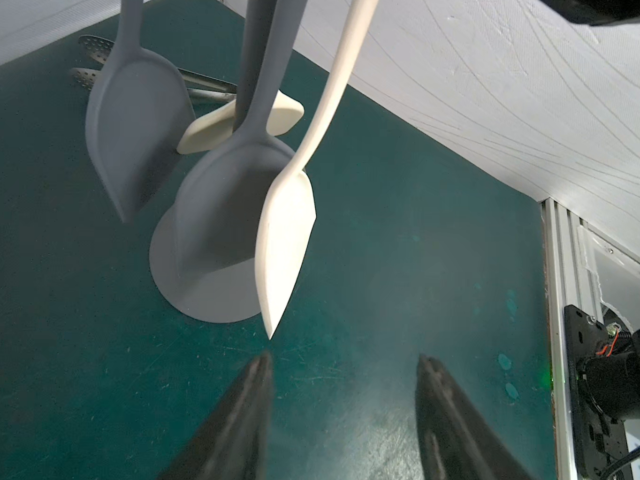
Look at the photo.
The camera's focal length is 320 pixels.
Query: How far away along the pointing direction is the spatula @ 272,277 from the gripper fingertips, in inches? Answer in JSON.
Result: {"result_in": 2.1}
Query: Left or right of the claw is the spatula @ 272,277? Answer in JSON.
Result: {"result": "left"}
